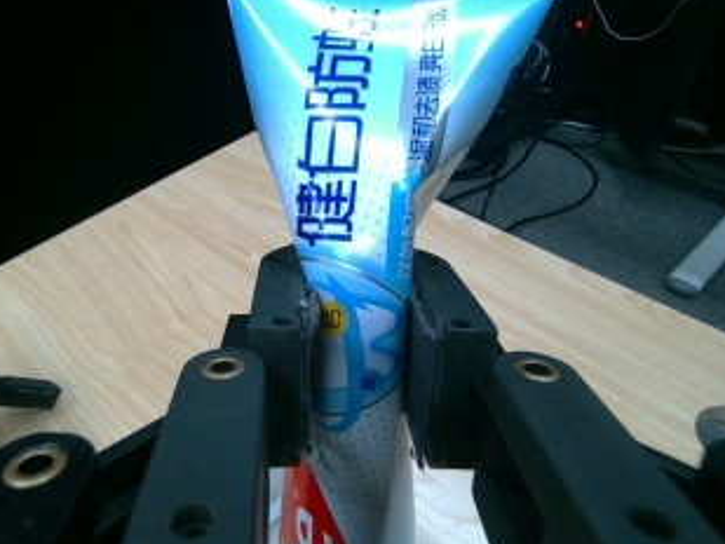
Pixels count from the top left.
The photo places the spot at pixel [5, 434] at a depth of 13.0in.
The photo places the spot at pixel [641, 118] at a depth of 58.0in.
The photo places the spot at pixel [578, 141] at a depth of 70.8in.
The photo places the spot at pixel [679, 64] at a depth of 51.6in.
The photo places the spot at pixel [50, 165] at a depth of 27.7in.
